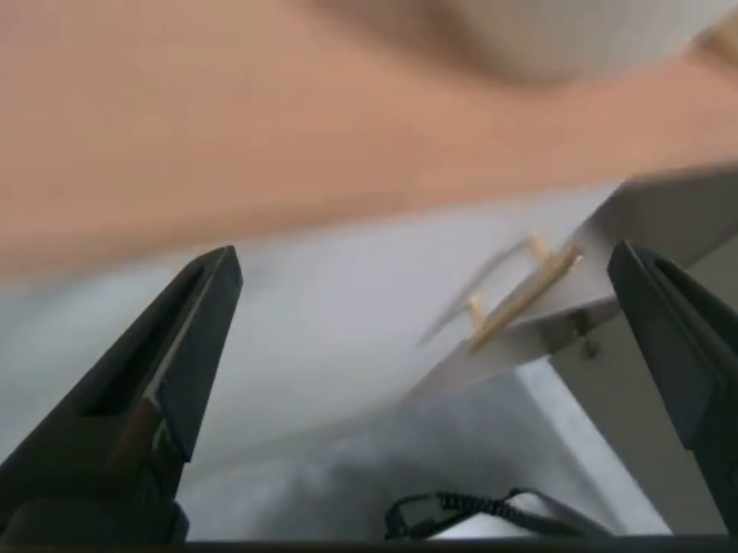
1. does the point at 554,406 sit closer to the lens than the point at 359,453 does
[A] No
[B] Yes
[A] No
2. does the point at 398,440 sit closer to the lens than the point at 226,183 does
[A] Yes
[B] No
[B] No
3. does the point at 165,166 sit closer to the lens than the point at 272,519 does
[A] No
[B] Yes
[B] Yes
4. Please tell me the depth of the point at 360,209 as seen from the camera.
[A] 33 mm
[B] 107 mm
[C] 59 mm
[D] 192 mm
[D] 192 mm
